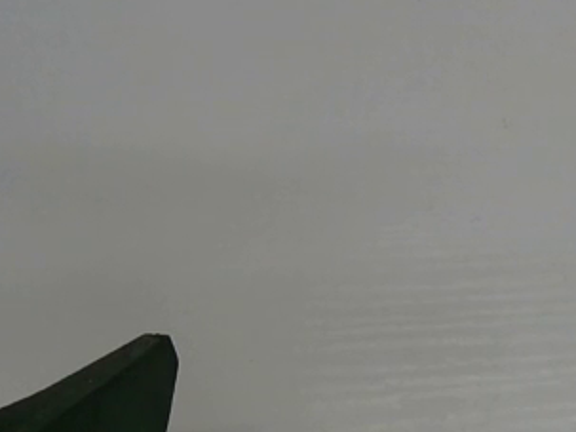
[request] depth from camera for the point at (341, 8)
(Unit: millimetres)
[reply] 280 millimetres.
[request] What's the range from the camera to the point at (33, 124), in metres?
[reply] Maybe 0.270 metres.
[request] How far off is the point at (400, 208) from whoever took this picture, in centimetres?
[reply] 23.9 centimetres or so.
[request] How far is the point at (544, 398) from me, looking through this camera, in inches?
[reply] Its depth is about 8.1 inches.
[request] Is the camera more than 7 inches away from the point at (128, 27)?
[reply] Yes.
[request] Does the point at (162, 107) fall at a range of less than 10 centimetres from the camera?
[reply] No.
